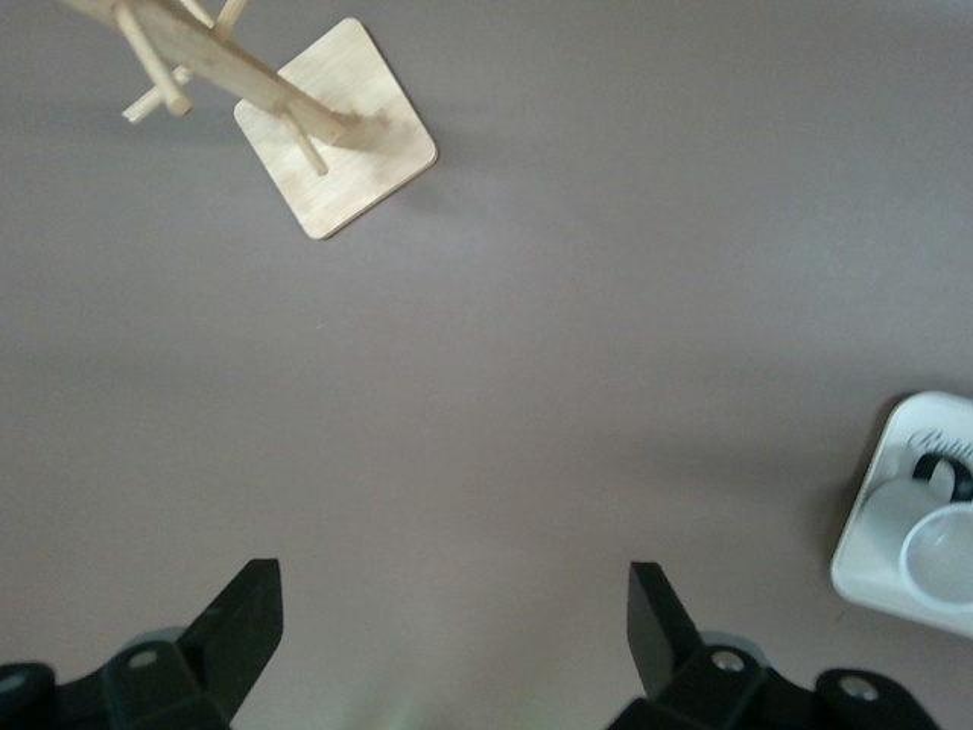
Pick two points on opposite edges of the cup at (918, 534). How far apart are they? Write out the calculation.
Actual size ~ 13.0 cm
Opposite edges: (918, 460), (918, 601)
Size in the image = 601 - 460 = 141 px
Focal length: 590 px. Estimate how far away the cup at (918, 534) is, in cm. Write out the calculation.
Depth = focal length * actual size / size in the image = 590 * 13.0 / 141 = 54.4 cm
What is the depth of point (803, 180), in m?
0.547
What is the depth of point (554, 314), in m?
0.598
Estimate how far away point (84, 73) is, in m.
0.626
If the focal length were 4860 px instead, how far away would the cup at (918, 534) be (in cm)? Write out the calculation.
Depth = focal length * actual size / size in the image = 4860 * 13.0 / 141 = 448.1 cm
